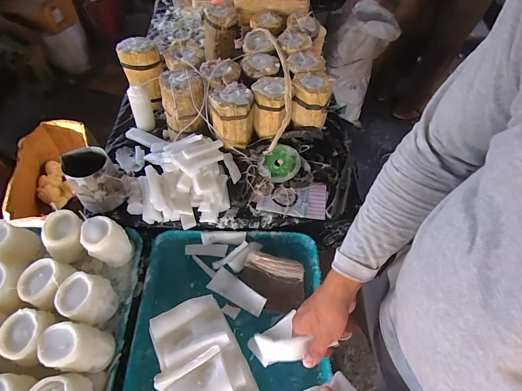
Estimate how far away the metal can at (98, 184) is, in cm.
59.0
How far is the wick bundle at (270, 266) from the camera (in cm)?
59.9
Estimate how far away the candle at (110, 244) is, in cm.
56.7
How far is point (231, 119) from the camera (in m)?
0.627
